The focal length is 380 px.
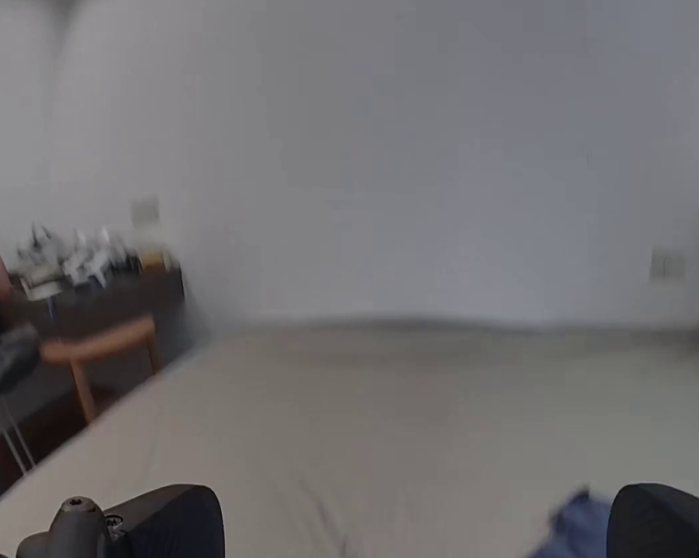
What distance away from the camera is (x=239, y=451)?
69.7 cm

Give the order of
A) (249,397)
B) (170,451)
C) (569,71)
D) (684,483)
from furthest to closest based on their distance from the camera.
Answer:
(569,71) > (249,397) > (170,451) > (684,483)

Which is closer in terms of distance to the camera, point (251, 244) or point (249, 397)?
point (249, 397)

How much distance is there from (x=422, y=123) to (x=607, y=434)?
1127mm

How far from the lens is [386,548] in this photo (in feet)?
1.444

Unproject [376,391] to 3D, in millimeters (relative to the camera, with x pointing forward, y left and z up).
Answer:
(926, -65, -283)

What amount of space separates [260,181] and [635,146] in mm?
1436

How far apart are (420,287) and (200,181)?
3.268 ft

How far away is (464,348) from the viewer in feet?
3.785

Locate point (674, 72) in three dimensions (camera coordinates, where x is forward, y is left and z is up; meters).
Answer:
(0.967, -1.218, 0.873)

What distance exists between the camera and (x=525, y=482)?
1.744ft

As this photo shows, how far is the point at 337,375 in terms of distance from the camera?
1.035 m

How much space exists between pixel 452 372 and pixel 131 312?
1152mm

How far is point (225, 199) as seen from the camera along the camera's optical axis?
4.861 feet

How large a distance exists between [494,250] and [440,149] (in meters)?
0.409

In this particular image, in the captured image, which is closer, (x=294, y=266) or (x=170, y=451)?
(x=170, y=451)

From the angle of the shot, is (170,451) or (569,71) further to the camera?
(569,71)

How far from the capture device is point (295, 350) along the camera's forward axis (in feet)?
4.037

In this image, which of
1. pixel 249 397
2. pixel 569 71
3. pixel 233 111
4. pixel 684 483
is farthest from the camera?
pixel 233 111

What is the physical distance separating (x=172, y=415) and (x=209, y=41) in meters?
1.441

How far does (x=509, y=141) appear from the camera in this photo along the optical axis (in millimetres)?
1201

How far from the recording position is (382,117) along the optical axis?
128.7 cm

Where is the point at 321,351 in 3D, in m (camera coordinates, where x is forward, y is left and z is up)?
(1.213, 0.094, -0.231)
